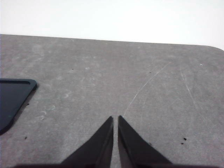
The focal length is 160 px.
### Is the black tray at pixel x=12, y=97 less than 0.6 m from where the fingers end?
yes

